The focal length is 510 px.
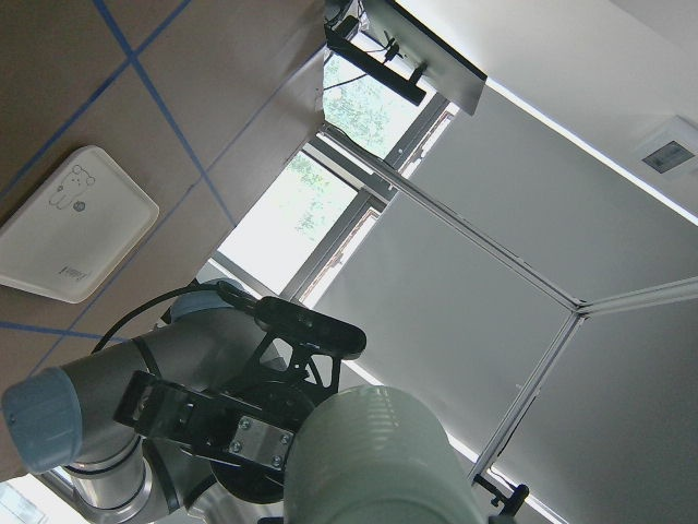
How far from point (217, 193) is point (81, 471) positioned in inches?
31.04

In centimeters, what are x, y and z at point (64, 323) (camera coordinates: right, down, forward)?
(-52.0, 10.9, 92.5)

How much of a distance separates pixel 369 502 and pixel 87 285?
0.875 m

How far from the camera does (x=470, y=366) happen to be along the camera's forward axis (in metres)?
2.546

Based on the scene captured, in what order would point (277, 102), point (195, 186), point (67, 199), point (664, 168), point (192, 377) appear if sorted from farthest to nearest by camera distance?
point (664, 168) > point (277, 102) > point (195, 186) > point (67, 199) > point (192, 377)

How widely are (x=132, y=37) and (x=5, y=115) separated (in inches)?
6.91

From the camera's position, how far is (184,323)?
460 millimetres

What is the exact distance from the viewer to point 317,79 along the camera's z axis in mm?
1221

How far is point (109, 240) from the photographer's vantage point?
34.18 inches

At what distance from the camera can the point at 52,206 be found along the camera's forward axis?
0.683 metres

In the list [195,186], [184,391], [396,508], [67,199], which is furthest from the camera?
[195,186]

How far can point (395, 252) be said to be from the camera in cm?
266.0

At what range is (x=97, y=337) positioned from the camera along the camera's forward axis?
3.565 feet

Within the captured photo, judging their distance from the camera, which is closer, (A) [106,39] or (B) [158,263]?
(A) [106,39]

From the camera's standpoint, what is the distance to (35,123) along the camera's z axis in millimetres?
570

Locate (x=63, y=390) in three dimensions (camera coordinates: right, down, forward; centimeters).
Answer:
(-22.1, 9.7, 39.1)

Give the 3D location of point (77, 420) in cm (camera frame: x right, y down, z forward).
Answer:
(-20.8, 12.0, 38.8)

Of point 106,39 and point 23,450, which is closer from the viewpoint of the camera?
point 23,450

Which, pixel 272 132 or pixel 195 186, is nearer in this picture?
pixel 195 186

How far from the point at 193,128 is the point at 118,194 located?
6.84 inches

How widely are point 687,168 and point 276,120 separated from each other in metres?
2.264

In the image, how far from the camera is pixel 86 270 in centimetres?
86.0

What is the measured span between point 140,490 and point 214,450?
1.018ft
